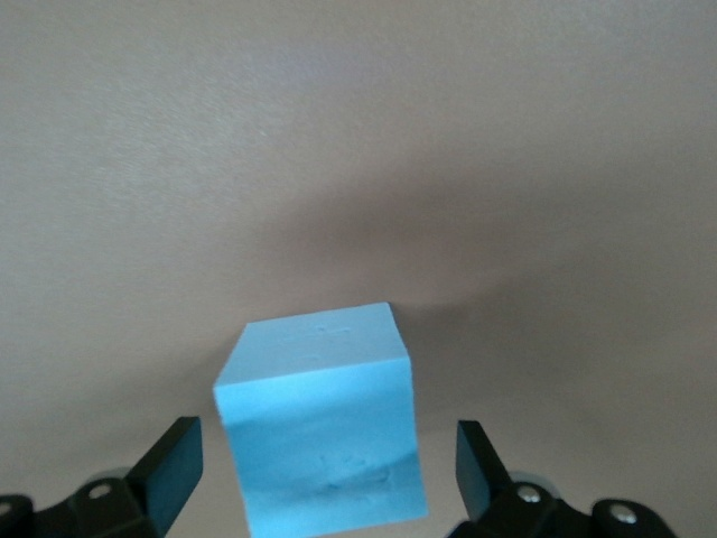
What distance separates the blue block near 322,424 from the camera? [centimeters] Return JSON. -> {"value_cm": 13.2}
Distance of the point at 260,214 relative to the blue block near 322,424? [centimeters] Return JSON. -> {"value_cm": 8.7}
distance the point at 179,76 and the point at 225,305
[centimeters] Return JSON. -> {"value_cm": 9.1}
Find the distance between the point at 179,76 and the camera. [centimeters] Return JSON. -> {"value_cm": 16.3}
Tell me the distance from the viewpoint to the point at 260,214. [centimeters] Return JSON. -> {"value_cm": 17.6}
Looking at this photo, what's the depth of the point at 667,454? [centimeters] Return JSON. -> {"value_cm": 21.1}
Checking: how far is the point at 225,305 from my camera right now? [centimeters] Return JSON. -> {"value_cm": 18.2}
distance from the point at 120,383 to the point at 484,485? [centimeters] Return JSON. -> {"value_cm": 15.5}
